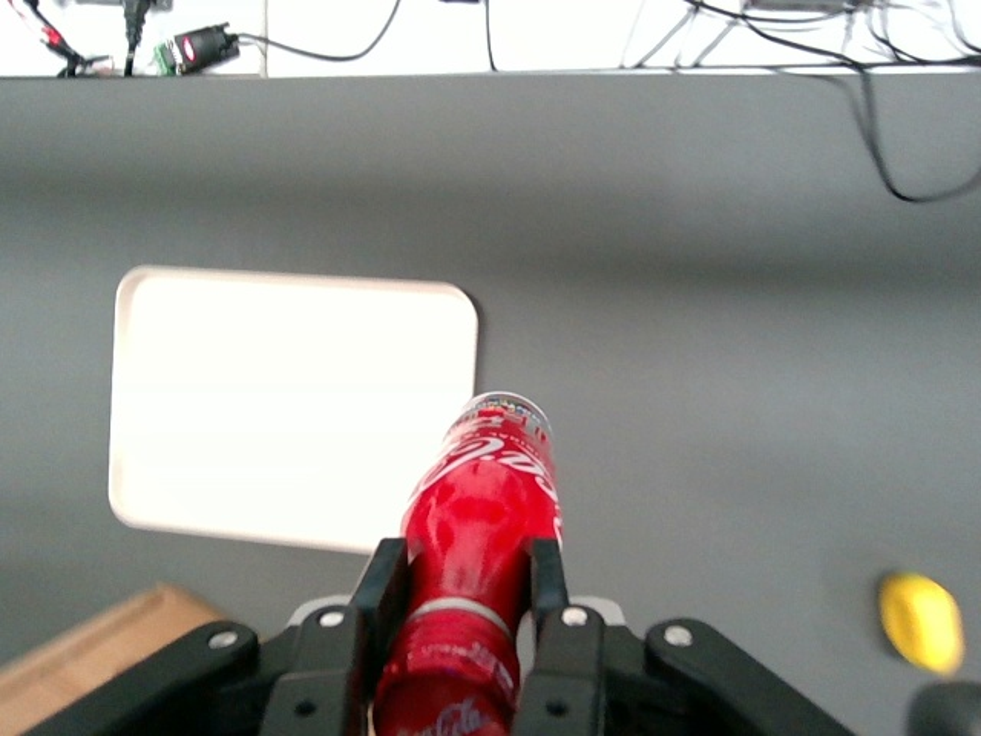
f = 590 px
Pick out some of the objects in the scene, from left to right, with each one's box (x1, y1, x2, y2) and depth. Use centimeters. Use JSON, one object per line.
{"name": "brown wooden box", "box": [0, 584, 225, 736], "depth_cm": 45.5}
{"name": "white rectangular tray", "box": [109, 267, 478, 552], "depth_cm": 59.6}
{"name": "black cable connector", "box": [155, 23, 239, 75], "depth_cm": 59.2}
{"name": "yellow lemon", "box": [878, 572, 964, 675], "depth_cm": 51.0}

